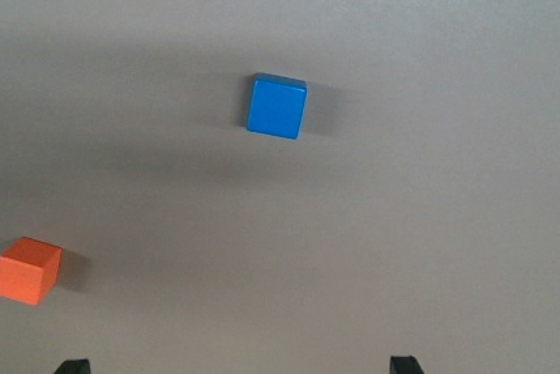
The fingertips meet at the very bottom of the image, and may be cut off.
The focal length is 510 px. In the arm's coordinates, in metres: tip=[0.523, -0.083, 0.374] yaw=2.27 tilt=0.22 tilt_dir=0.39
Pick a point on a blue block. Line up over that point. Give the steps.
Blue block: at (277, 106)
Going straight down, the gripper lands at: (283, 130)
Offset right in the image ~ -0.006 m
Offset up in the image ~ 0.023 m
Image right, in the arm's axes = (cos(yaw), sin(yaw)) = (cos(2.27), sin(2.27)) = (-0.644, 0.765)
Image up, in the arm's axes = (-sin(yaw), cos(yaw)) = (-0.765, -0.644)
Move = offset right * image right + offset up * image up = -0.006 * (-0.644, 0.765) + 0.023 * (-0.765, -0.644) = (-0.014, -0.019) m
Goal = tip + move = (0.523, -0.083) + (-0.014, -0.019) = (0.509, -0.102) m
Length of the move = sqrt((-0.014)**2 + (-0.019)**2) = 0.024 m
Lined up already (within 0.02 m)? 0.024 >= 0.02, so no
